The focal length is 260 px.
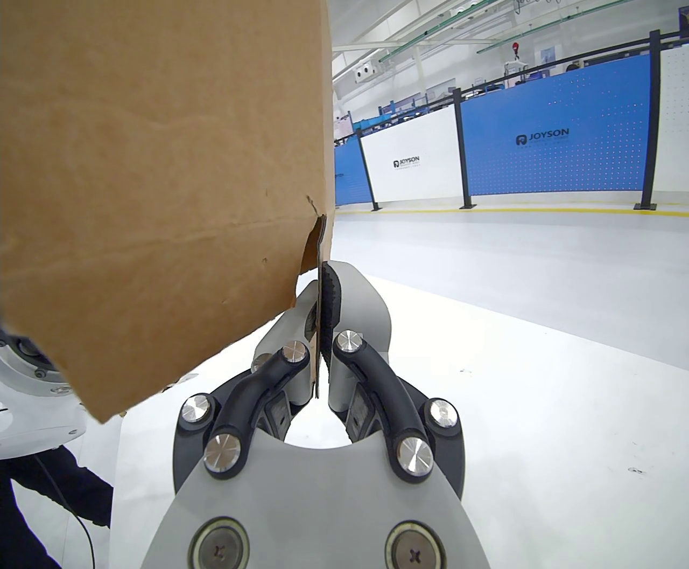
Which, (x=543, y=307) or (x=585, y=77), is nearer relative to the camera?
(x=543, y=307)

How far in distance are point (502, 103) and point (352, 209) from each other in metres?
2.374

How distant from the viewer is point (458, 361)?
34.8 centimetres

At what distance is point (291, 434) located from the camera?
0.332m

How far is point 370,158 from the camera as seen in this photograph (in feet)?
10.763

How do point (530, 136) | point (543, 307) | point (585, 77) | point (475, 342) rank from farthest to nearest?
point (530, 136)
point (585, 77)
point (543, 307)
point (475, 342)

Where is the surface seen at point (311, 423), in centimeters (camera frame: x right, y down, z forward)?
(-1.8, 18.9, 33.7)

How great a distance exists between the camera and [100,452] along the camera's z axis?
1276mm

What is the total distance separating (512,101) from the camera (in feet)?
6.698

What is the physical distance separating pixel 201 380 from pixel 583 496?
53.8 centimetres

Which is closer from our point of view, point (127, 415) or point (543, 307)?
point (127, 415)

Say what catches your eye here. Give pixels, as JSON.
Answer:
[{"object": "cardboard", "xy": [160, 160]}]

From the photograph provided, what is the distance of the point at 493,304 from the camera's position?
139.0 centimetres

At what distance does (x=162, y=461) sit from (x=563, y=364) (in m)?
0.535

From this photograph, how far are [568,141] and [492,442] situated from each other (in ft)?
8.985

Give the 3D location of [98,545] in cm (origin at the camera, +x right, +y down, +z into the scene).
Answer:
(-84.3, 100.5, 89.6)

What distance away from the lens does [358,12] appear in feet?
15.163

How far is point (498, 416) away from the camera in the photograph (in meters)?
0.269
